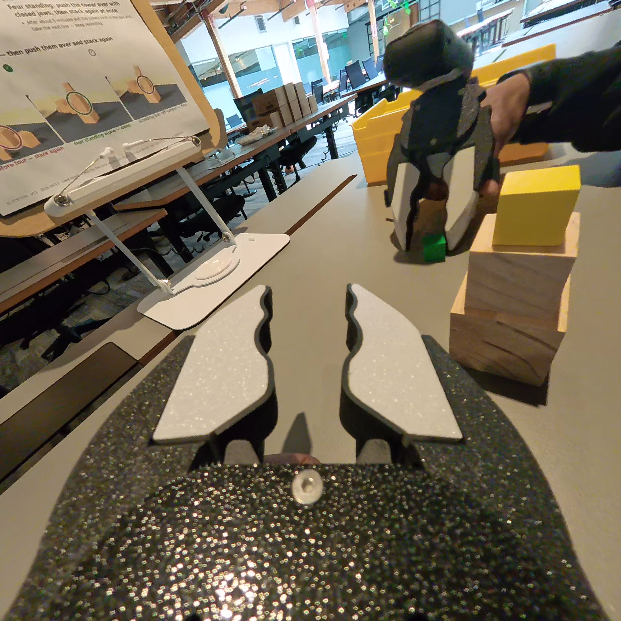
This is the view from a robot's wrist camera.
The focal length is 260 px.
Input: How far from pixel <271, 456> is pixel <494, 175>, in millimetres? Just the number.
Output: 316
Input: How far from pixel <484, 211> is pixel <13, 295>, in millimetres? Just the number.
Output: 1609
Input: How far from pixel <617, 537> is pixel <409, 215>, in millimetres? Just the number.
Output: 263
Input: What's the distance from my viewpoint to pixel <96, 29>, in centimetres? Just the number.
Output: 30.8
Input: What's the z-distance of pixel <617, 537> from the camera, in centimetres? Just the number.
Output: 10.7
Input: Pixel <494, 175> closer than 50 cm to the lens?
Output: Yes
